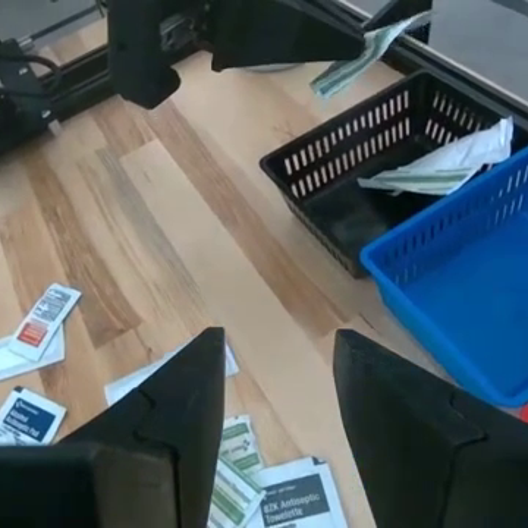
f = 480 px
the blue bin @ (522, 272) L/R of the gripper:
Right
Up or down in image to aim the gripper at the black bin @ (421, 115):
Up
the black bin @ (421, 115) left-right relation to gripper:
Right
hand-frame displacement to the green-and-white packet @ (239, 453):
0.8 cm to the left, 14.9 cm down and 12.9 cm forward
remaining stroke from the gripper tips to the black bin @ (421, 115):
30.2 cm
